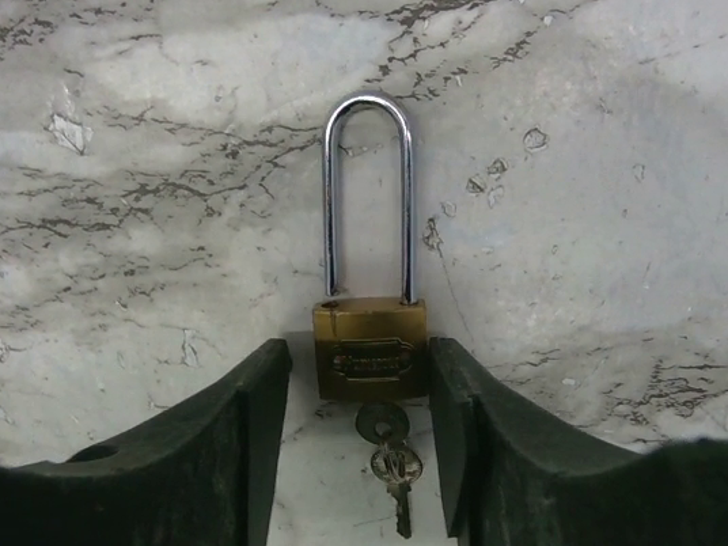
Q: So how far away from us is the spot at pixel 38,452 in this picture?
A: Around 6.6 in
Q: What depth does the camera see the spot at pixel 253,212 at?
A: Around 5.7 in
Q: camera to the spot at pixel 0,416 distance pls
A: Around 6.5 in
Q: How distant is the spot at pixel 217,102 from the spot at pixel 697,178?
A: Around 4.9 in
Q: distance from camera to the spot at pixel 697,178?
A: Around 5.3 in
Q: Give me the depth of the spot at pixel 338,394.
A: Around 5.9 in
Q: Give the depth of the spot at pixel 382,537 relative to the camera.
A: Around 6.6 in
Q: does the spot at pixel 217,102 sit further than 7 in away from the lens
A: Nope
